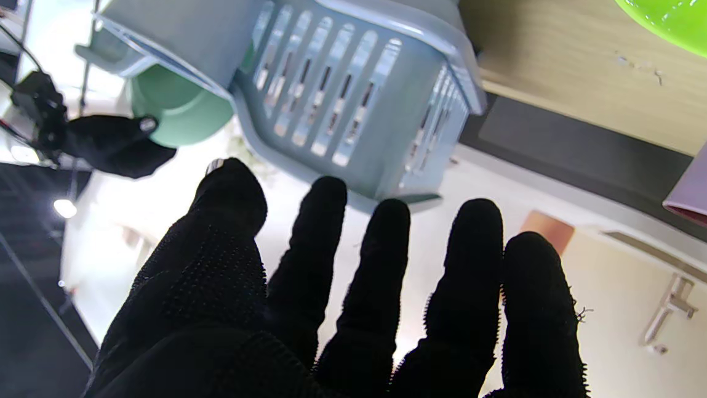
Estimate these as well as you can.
**So how far away from us is the surface at (120, 223) in this picture?**
Depth: 113.3 centimetres.

**From where the camera stands, is the surface at (606, 136) or the surface at (34, 37) closer?**
The surface at (606, 136) is nearer the lens.

**Which of these two is further from the camera: the surface at (8, 394), the surface at (382, 121)?**
I'd go with the surface at (8, 394).

**Can you measure the surface at (606, 136) to the surface at (34, 37)?**
~327.7 centimetres

**From the camera, how far is the surface at (112, 196)?**
It's roughly 112.2 centimetres from the lens.

